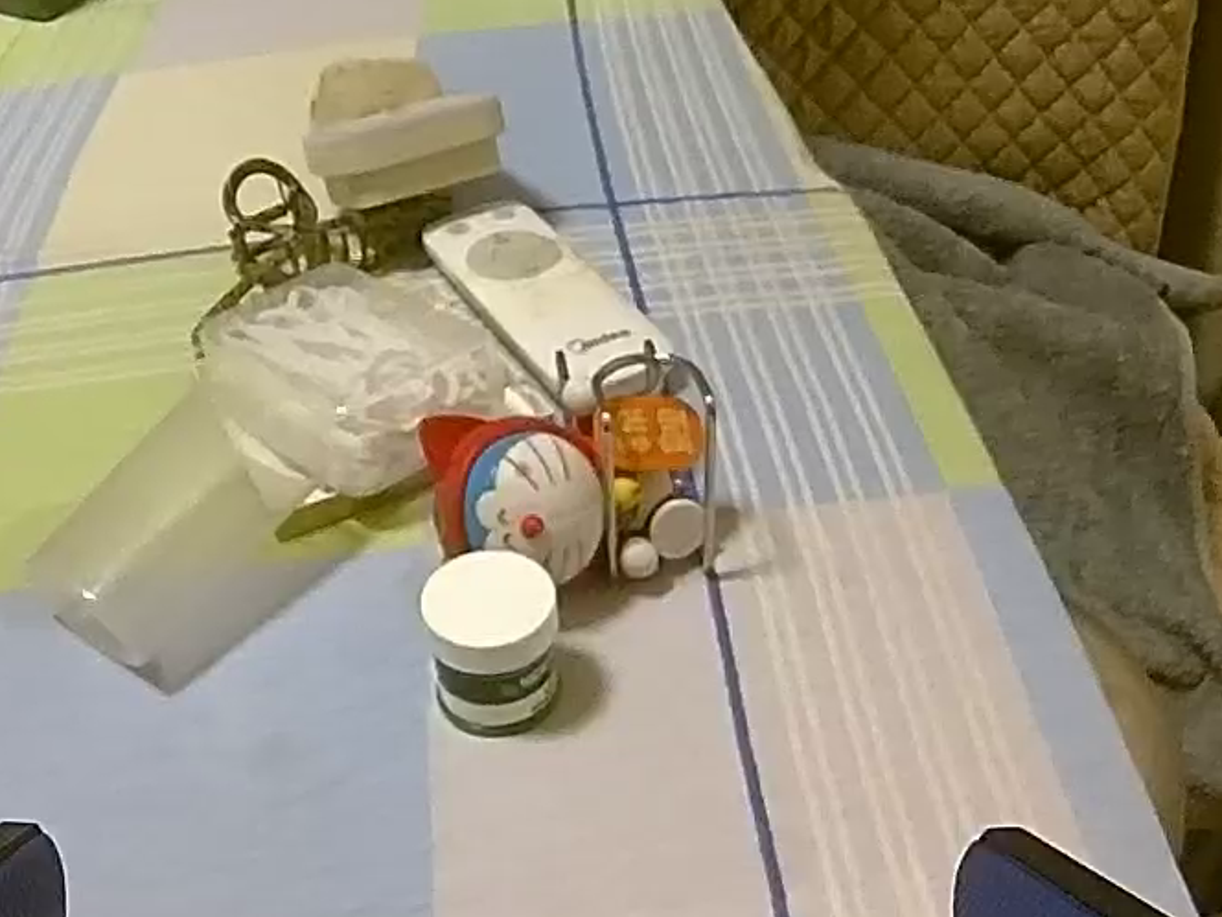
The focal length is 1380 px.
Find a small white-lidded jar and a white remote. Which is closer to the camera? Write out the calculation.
Small white-lidded jar: at (486, 610), depth ≈ 31.4 cm
White remote: at (507, 260), depth ≈ 45.6 cm
Compare the depths: 31.4 < 45.6
Answer: small white-lidded jar
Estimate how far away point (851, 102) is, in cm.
89.4
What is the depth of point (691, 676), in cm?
33.5
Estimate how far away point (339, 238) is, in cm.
47.5
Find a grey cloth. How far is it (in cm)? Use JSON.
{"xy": [1059, 326], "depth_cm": 79.2}
